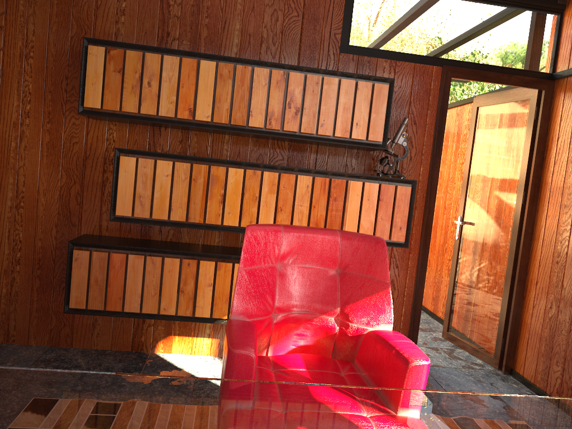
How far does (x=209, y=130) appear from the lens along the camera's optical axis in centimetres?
278

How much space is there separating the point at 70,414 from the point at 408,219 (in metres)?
2.18

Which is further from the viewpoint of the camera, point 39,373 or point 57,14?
point 57,14

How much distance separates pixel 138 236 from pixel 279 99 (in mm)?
1161

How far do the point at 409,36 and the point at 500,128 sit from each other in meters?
1.03

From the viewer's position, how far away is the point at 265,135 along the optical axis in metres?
2.67

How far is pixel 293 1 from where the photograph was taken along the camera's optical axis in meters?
2.92

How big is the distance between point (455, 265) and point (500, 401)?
2.71 m

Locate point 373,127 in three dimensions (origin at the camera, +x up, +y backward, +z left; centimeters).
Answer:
(48, -272, -48)

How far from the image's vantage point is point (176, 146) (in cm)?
292

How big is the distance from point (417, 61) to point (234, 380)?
8.01 feet

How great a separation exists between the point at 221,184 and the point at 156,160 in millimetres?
364

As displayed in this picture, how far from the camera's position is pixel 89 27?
2.80 metres

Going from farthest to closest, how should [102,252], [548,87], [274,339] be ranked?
1. [548,87]
2. [102,252]
3. [274,339]

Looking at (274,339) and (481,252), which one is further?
(481,252)

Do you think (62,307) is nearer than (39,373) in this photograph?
No

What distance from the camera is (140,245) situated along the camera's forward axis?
2710 millimetres

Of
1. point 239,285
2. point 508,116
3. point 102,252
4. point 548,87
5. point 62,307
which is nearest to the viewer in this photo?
point 239,285

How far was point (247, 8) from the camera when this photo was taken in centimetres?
289

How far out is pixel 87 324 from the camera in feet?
9.68

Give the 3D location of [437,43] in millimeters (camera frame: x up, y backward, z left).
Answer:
(1057, -3059, -936)

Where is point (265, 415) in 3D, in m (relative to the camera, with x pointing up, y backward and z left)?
(-0.43, -1.07, 0.04)

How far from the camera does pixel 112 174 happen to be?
2.89m
